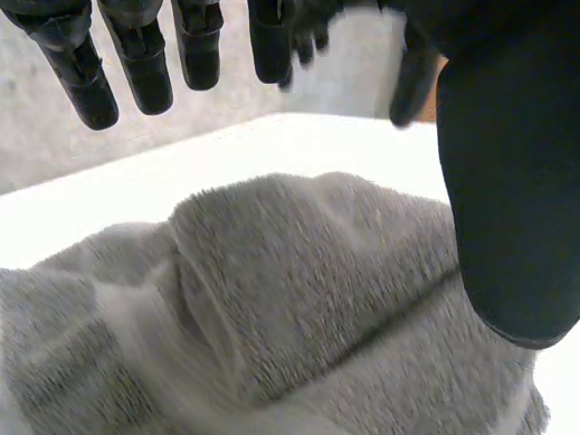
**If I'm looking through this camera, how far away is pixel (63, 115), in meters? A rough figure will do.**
0.71

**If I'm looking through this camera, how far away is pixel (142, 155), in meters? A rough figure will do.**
0.80

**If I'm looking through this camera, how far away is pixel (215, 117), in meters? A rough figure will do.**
0.93

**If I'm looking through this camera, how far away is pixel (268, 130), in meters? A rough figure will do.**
0.89

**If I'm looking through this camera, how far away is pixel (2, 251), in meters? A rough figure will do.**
0.46

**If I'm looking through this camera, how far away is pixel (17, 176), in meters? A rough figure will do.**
0.68

